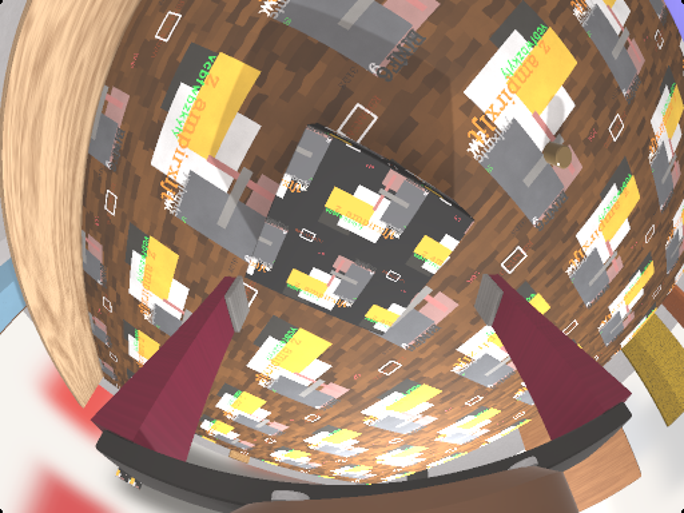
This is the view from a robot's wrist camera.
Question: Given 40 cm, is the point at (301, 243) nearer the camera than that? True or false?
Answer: True

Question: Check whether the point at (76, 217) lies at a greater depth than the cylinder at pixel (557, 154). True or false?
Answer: True

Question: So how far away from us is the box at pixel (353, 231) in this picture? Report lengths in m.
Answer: 0.215 m

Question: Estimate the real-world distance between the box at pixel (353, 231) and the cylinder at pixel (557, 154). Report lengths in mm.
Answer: 228 mm

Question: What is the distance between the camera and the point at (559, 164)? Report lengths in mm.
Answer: 197 mm

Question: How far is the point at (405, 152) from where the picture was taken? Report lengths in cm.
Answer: 23.4 cm

